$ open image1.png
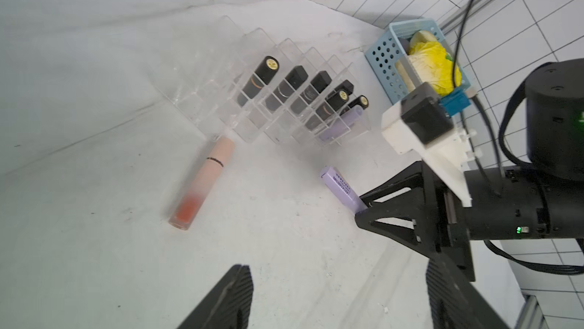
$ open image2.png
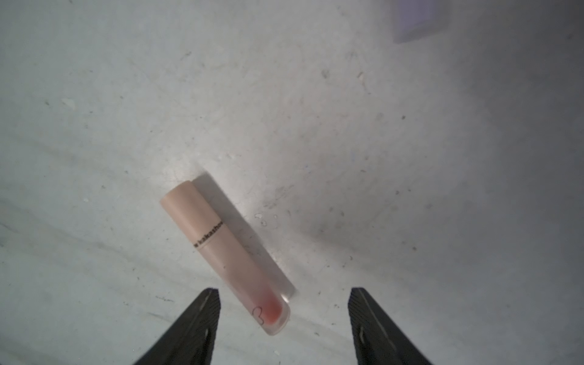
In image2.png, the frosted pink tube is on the left.
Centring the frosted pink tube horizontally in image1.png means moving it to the right.
